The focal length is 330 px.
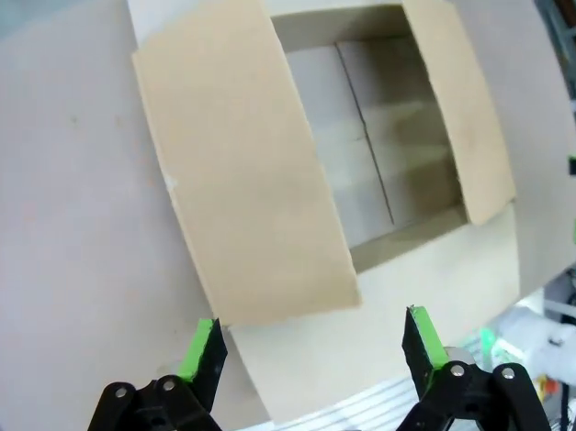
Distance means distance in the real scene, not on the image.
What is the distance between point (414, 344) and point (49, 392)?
1.340ft

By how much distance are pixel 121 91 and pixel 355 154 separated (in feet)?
0.903

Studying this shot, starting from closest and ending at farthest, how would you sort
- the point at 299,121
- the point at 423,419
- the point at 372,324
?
the point at 423,419
the point at 299,121
the point at 372,324

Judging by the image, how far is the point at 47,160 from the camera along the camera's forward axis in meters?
0.298

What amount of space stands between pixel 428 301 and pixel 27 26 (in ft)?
1.895

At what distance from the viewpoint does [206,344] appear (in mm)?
121

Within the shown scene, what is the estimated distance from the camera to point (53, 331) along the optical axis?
295mm

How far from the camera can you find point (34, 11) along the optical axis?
0.278 metres

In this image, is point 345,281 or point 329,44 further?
point 329,44

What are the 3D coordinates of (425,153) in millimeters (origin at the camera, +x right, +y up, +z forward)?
(167, 75, 376)

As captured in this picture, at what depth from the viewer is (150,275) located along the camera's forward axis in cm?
34.1

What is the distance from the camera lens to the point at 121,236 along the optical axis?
330 millimetres

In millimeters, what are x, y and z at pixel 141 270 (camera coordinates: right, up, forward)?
(-161, -59, 338)

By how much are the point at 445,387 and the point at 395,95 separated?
1.149ft

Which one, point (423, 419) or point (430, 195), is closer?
point (423, 419)

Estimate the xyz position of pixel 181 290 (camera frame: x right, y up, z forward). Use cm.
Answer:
(-11.9, -8.4, 35.4)

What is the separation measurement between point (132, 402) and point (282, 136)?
181mm

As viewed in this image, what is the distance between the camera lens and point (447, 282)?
31.5cm

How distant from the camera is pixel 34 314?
287 millimetres

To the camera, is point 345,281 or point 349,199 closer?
point 345,281

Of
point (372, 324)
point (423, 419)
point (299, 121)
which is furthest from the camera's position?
point (372, 324)

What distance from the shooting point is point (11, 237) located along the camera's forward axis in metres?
0.280

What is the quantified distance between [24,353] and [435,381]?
16.41 inches
